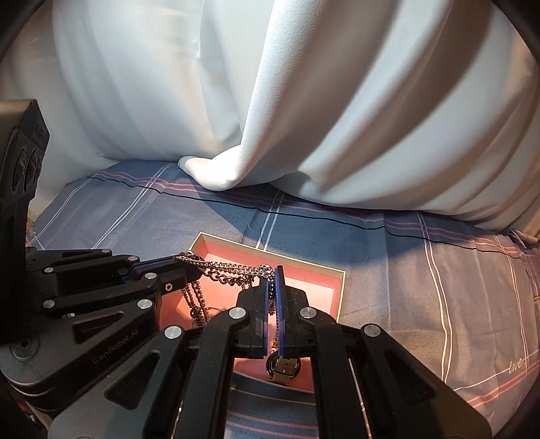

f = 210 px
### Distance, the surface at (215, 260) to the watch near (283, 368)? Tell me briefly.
roughly 19.2 cm

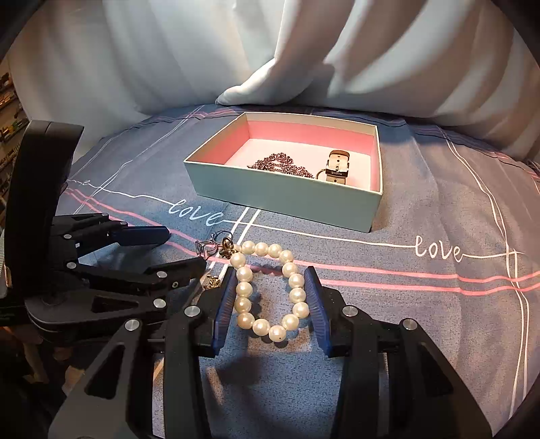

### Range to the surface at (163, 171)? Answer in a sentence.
The depth is 28.9 cm.

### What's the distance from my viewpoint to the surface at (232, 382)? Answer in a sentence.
The camera is 10.0 cm from the surface at (232, 382).

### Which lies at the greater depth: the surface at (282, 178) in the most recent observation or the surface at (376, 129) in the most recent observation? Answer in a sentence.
My answer is the surface at (376, 129) in the most recent observation.

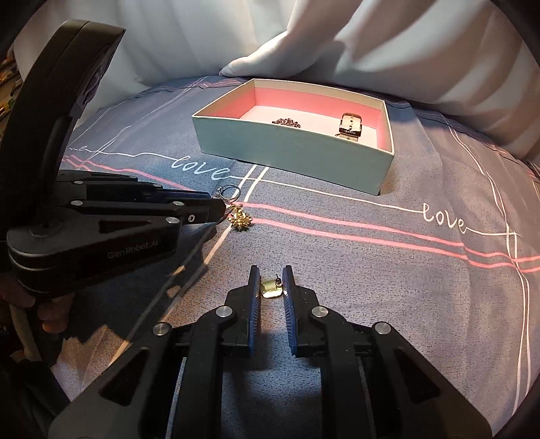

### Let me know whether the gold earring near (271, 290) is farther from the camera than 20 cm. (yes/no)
No

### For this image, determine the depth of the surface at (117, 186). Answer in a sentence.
It's about 11.4 cm away.

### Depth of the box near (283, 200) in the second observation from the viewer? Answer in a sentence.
I'd say 19.3 cm.

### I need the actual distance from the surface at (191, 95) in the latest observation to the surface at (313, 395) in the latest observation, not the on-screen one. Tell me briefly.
Just about 53.4 cm.

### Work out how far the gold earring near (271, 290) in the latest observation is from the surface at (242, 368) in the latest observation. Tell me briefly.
Roughly 5.1 cm.

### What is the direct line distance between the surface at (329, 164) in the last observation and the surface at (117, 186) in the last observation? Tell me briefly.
Looks like 17.1 cm.

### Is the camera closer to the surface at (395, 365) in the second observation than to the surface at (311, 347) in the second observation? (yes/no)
Yes

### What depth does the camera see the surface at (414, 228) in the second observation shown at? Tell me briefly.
Maybe 16.8 cm.

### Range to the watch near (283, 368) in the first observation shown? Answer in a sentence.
That's 15.7 cm.

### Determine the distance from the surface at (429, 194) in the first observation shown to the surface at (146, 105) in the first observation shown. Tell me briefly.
Best guess: 54.3 cm.

